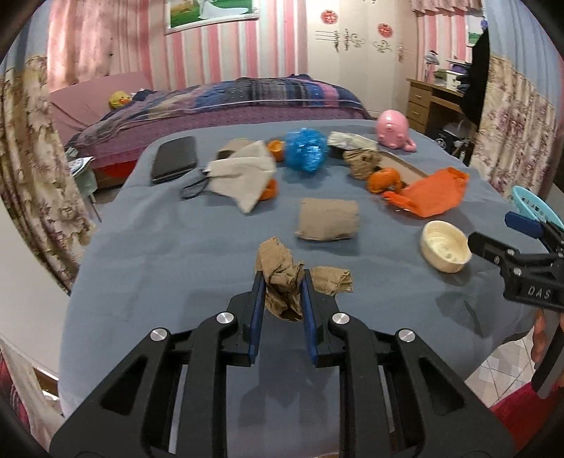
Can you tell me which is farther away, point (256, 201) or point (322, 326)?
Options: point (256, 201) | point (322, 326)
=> point (256, 201)
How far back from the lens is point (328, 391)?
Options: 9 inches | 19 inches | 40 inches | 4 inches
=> 4 inches
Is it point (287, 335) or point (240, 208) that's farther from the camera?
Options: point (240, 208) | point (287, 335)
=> point (240, 208)
